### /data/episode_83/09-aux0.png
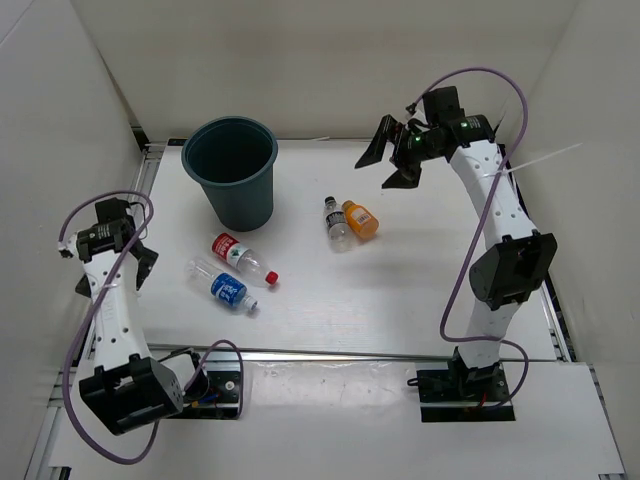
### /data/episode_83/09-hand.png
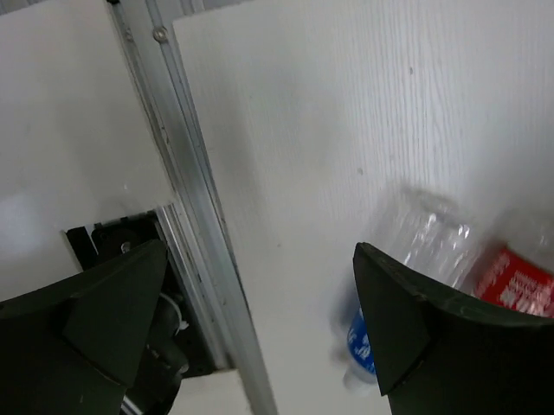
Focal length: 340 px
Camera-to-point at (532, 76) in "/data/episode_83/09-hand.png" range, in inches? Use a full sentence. The point at (532, 76) in "/data/episode_83/09-hand.png" appears at a camera distance of 10.7 inches.
